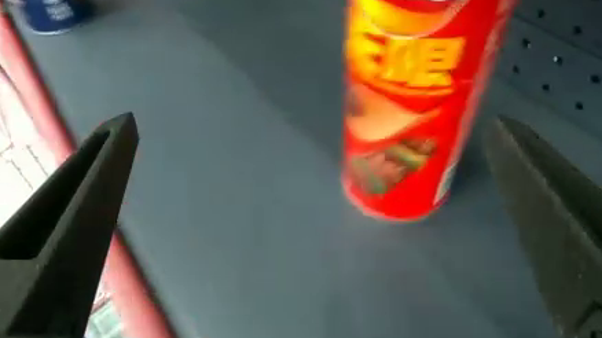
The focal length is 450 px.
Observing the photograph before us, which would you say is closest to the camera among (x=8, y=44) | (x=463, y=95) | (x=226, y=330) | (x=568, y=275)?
(x=568, y=275)

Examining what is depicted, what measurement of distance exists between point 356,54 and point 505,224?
0.499 ft

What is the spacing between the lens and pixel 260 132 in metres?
0.33

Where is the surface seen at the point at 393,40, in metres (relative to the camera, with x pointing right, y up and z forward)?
(0.036, 0.050, 0.175)

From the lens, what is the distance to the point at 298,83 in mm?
364

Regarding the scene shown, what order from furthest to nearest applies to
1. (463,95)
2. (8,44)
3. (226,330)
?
(8,44) → (226,330) → (463,95)

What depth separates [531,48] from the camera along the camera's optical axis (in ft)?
1.06

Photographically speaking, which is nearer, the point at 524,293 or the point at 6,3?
the point at 524,293

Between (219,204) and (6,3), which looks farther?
(6,3)

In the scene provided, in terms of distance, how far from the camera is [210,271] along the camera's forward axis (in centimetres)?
26.2

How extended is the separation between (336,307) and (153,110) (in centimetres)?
20.5

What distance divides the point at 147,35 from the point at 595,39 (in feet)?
1.15

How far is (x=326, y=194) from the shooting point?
0.974 feet

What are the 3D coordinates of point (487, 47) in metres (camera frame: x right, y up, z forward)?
(0.073, 0.048, 0.180)

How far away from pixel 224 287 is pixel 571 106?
0.26 meters

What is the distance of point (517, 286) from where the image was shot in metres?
0.26

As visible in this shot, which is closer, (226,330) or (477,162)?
(226,330)

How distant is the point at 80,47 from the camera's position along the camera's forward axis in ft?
1.31

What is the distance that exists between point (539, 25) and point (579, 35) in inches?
1.04

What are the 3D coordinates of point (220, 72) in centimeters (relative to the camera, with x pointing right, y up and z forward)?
(-6.8, 8.2, 37.5)

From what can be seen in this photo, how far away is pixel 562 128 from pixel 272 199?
0.21 metres

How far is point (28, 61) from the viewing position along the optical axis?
15.60 inches

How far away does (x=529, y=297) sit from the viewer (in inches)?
9.93
